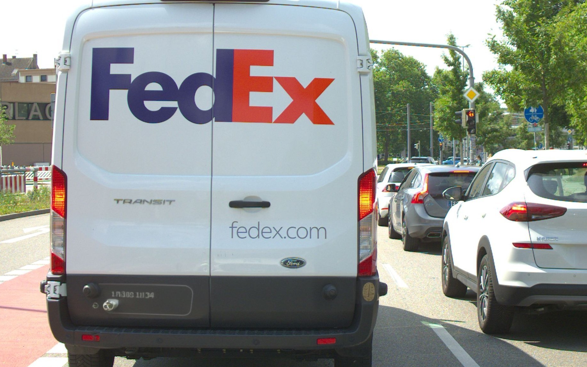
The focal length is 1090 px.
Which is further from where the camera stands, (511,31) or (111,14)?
(511,31)

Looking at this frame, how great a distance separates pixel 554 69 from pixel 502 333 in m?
14.6

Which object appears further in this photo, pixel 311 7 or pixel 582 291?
pixel 582 291

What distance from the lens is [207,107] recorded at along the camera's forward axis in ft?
20.5

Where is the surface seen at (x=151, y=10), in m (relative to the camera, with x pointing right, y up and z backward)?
(-0.83, 1.00, -6.37)

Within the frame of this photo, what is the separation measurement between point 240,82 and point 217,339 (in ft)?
4.82

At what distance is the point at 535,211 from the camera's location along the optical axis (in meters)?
9.01

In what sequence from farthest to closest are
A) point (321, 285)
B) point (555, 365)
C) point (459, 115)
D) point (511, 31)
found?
point (459, 115) → point (511, 31) → point (555, 365) → point (321, 285)

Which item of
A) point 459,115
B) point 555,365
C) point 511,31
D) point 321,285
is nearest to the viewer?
point 321,285

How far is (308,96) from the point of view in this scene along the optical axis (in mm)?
6279

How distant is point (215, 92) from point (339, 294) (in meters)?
1.35

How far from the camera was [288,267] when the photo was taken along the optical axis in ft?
20.4

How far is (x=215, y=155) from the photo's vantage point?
626 centimetres

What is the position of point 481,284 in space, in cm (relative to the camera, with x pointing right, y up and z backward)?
(183, -97, -1064)

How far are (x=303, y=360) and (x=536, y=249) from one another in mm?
2668

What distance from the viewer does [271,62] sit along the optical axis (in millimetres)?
6324

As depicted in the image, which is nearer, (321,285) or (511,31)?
(321,285)

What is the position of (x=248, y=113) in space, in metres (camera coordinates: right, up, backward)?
(-0.26, 0.40, -6.29)

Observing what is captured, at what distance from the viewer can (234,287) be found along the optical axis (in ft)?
20.2

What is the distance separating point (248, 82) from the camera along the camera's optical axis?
631 cm

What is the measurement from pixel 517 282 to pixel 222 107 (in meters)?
3.78

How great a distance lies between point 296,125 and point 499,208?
4040 millimetres

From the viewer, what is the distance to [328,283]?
624cm
